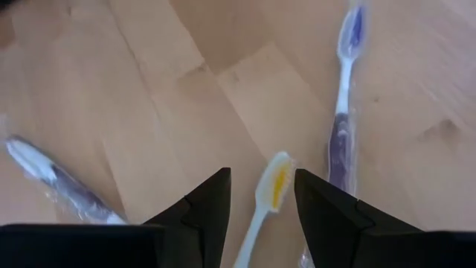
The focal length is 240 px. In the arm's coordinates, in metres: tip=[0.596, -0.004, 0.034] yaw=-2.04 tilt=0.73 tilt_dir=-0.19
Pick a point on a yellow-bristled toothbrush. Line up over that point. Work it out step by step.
Yellow-bristled toothbrush: at (269, 189)
Where the gripper would land: (270, 186)
Offset right in the picture ~ 0.000 m
Offset up in the picture ~ -0.001 m
Picture right, in the arm's axes = (cos(yaw), sin(yaw)) = (cos(-2.04), sin(-2.04)) = (-0.452, -0.892)
Picture up, in the arm's axes = (-sin(yaw), cos(yaw)) = (0.892, -0.452)
Move = offset right * picture right + offset up * picture up = 0.000 * (-0.452, -0.892) + (-0.001) * (0.892, -0.452) = (-0.001, 0.000) m
Target = tip + move = (0.596, -0.004) + (-0.001, 0.000) = (0.595, -0.004) m
Distance to move = sqrt((-0.001)**2 + 0.000**2) = 0.001 m
Lined up to begin with (within 0.02 m)? 0.001 < 0.02, so yes
